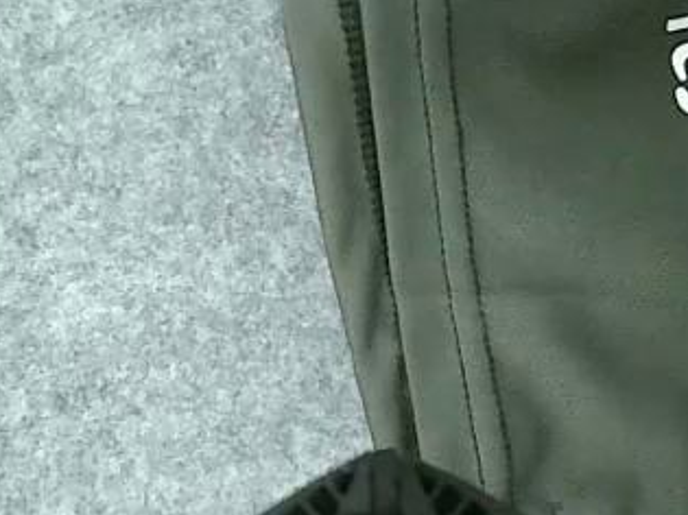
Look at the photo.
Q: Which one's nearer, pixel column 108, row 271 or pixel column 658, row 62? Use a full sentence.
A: Between pixel column 108, row 271 and pixel column 658, row 62, the one closer to the camera is pixel column 658, row 62.
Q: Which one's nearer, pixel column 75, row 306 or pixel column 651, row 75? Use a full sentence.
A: Between pixel column 75, row 306 and pixel column 651, row 75, the one closer to the camera is pixel column 651, row 75.
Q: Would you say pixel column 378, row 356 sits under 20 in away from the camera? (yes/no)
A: Yes
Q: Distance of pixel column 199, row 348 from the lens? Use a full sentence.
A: In camera coordinates, pixel column 199, row 348 has a depth of 9.0 in.
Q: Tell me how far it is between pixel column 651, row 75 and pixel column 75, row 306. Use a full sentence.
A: The actual distance between pixel column 651, row 75 and pixel column 75, row 306 is close to 5.4 in.
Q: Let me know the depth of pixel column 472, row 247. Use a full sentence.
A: The estimated depth of pixel column 472, row 247 from the camera is 8.2 in.
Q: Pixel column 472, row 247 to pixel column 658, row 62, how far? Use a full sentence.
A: The distance from pixel column 472, row 247 to pixel column 658, row 62 is 2.1 in.
